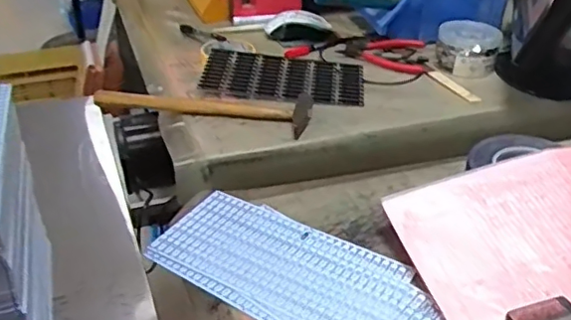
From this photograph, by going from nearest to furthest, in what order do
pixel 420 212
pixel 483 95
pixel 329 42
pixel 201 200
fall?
pixel 420 212 < pixel 201 200 < pixel 483 95 < pixel 329 42

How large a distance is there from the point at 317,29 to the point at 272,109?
309 millimetres

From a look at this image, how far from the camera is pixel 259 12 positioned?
1.12 metres

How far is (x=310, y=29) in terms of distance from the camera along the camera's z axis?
105.6 cm

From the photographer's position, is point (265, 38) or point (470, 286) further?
point (265, 38)

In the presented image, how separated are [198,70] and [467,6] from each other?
18.85 inches

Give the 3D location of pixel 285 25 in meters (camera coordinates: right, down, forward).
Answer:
(0.001, -0.238, 1.043)

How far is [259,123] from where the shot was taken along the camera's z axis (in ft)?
2.60

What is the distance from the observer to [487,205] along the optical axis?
582 mm

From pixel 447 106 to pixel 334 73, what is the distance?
18.5cm

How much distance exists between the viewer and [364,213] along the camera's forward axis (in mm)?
644

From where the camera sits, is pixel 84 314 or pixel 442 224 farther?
pixel 84 314

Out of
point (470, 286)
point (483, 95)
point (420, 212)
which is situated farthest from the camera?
point (483, 95)

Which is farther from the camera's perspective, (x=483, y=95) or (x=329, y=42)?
(x=329, y=42)

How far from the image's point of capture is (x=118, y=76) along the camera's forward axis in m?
1.75

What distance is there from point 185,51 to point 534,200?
64.1 cm

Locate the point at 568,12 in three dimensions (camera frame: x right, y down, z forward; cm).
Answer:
(36.0, -18.8, 75.2)

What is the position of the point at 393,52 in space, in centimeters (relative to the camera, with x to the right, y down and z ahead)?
(18.3, -18.3, 100.1)

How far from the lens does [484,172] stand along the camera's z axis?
614 mm

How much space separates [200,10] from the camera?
119.4 centimetres

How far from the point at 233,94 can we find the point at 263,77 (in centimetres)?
7.3

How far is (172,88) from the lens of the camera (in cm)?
88.1

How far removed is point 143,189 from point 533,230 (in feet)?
2.03
